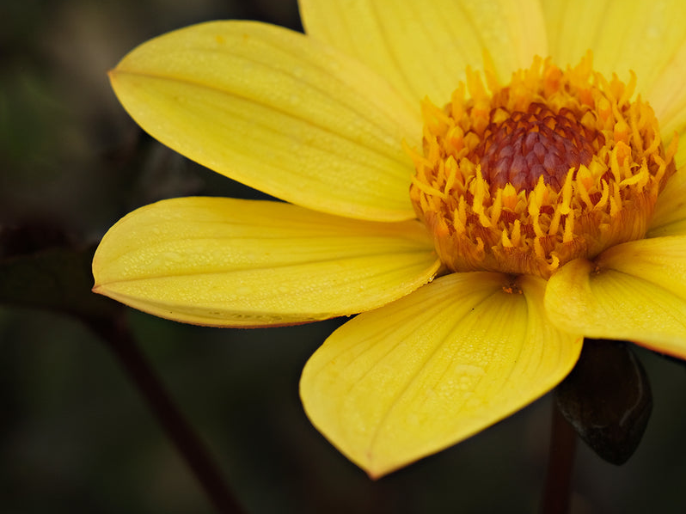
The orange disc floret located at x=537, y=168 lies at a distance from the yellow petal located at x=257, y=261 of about 2.9 cm.
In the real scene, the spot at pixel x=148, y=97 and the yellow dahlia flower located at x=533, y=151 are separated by 4.0 cm, point to point.
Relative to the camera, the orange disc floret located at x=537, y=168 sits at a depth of 15.8 cm.
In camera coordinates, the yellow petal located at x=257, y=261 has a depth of 15.5 cm.
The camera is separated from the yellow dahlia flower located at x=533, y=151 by 15.9 cm.
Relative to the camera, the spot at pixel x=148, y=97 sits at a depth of 16.2 cm.
